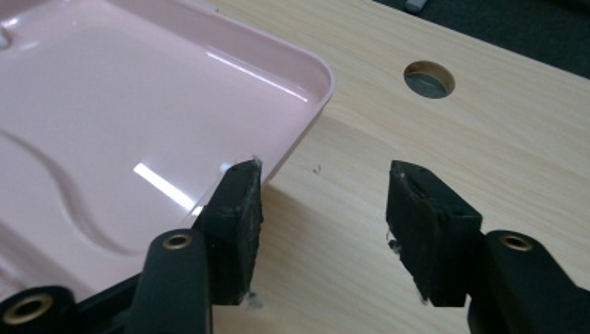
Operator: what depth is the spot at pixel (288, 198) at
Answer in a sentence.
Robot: It's roughly 10 inches from the lens.
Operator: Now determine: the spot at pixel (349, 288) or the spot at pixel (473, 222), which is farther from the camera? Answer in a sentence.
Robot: I think the spot at pixel (349, 288).
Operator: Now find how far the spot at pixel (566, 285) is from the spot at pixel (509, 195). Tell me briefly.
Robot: roughly 9 inches
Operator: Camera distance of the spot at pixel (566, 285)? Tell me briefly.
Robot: Somewhere near 2 inches.
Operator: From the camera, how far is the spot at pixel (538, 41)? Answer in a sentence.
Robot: The spot at pixel (538, 41) sits about 49 inches away.
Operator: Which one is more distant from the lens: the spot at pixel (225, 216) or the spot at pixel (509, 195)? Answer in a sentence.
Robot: I'd go with the spot at pixel (509, 195).
